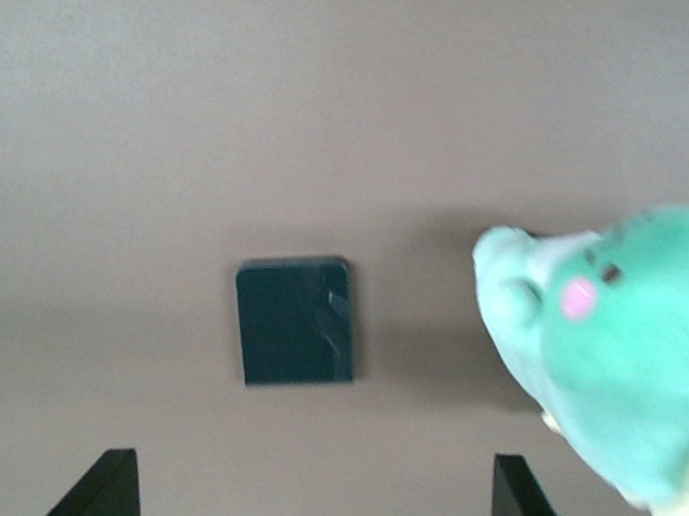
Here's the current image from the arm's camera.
[request] Which is further into the scene, the blurred green plush toy near (653, 354) or point (480, 128)?
[reply] point (480, 128)
[request] Are the camera and point (229, 133) separated by more than 0.8 m? True or false?
[reply] false
[request] What's the length of the vector from point (331, 226) to the blurred green plush toy near (653, 354)? [m]
[reply] 0.216 m
[request] Taking depth into account, what's the distance between point (441, 100) and point (35, 192)? [m]
[reply] 0.265 m
[request] please estimate depth for point (63, 139)
[m]
[reply] 0.382 m
[request] Can you measure point (480, 128) to point (198, 431)? [m]
[reply] 0.279 m
